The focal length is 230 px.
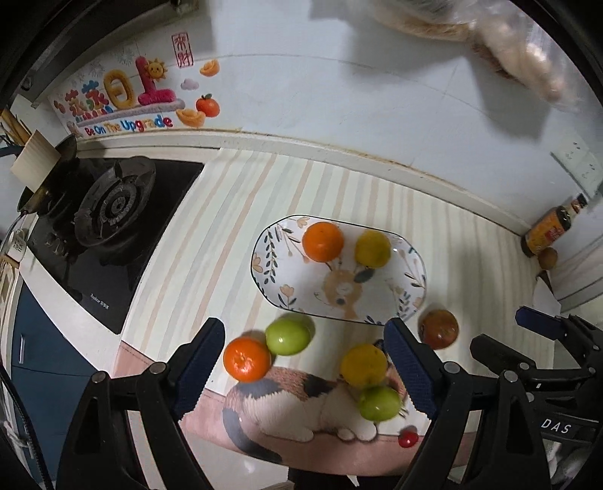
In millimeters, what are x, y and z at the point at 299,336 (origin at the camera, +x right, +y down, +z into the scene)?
(-5, 102, 282)

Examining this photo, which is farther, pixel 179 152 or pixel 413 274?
pixel 179 152

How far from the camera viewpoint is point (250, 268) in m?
0.367

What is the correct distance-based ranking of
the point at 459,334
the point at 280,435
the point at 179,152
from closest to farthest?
1. the point at 280,435
2. the point at 459,334
3. the point at 179,152

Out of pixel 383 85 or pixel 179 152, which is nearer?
pixel 383 85

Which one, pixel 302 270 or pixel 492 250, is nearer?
pixel 302 270

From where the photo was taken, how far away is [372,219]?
0.414 metres

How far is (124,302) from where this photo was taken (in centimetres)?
32.6

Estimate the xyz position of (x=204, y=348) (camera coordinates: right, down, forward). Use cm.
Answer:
(-4.3, 4.0, 8.9)

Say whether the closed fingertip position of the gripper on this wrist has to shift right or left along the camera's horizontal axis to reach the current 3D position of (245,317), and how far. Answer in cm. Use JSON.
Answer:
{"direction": "left", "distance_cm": 8.6}

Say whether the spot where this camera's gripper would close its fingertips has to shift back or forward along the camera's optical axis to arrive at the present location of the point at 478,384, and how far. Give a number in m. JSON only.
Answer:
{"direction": "back", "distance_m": 0.071}

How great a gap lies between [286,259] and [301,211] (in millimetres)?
101

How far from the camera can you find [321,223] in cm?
34.6

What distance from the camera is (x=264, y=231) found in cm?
36.3

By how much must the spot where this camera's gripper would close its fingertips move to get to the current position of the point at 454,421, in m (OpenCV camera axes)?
(0.045, 0.015, -0.086)

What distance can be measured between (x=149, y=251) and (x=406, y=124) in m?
0.527

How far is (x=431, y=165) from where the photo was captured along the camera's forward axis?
396 mm

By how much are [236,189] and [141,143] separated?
404 millimetres

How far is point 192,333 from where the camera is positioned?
1.046 feet

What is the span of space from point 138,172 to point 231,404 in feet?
1.668

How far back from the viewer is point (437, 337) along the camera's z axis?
280mm

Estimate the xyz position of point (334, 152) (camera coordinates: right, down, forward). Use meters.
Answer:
(0.063, -0.210, 0.435)

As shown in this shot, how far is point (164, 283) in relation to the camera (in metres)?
0.348

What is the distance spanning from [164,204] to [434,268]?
0.549m

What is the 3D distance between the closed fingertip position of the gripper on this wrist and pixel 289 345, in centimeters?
16.5

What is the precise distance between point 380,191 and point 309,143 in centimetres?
17.4

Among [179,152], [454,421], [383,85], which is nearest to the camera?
[454,421]
